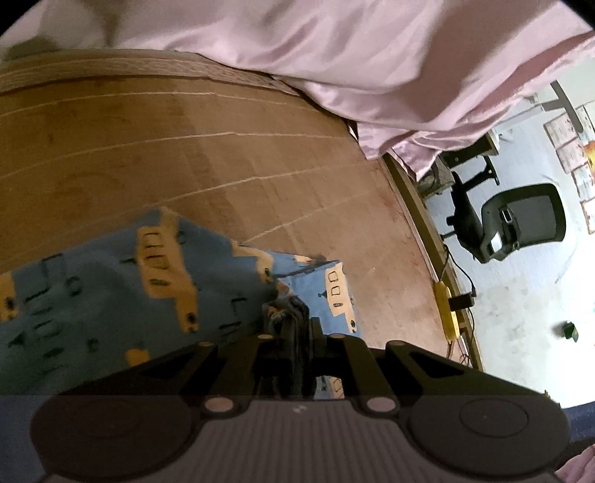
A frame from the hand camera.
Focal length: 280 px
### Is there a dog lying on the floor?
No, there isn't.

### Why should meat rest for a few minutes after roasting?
Resting helps the meat keep its juices when it is cut.

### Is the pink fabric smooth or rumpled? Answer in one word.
Rumpled

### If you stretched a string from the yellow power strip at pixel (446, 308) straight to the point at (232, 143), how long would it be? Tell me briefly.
Around 0.654 metres.

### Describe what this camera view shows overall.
A dark gripper reaches toward a blue printed cloth lying on a brown surface, with glossy pale pink fabric along the top. To the right there is a pale floor with an office chair, a yellow object with a black plug, and some papers on the wall.

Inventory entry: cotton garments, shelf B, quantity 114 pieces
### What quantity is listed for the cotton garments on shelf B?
114 pieces

